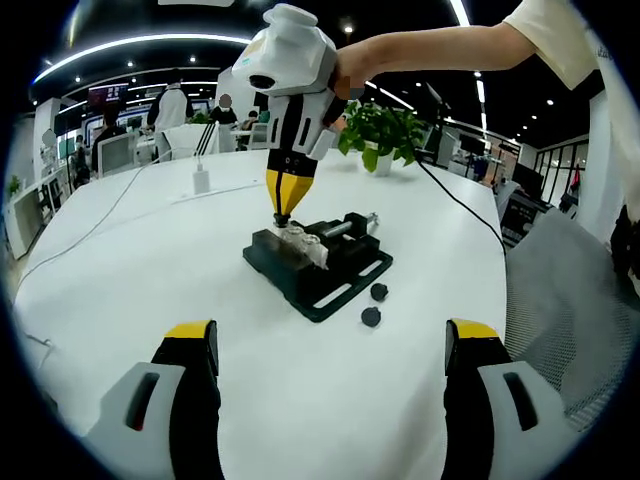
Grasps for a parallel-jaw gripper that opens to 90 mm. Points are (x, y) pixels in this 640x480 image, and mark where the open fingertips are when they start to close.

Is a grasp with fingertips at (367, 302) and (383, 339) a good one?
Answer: Yes

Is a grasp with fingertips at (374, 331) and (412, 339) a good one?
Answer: No

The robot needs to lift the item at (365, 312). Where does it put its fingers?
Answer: [[350, 312], [389, 327]]

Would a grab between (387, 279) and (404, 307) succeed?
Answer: No

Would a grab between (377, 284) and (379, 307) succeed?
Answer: Yes

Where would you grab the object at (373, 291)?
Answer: [[355, 302], [399, 289]]

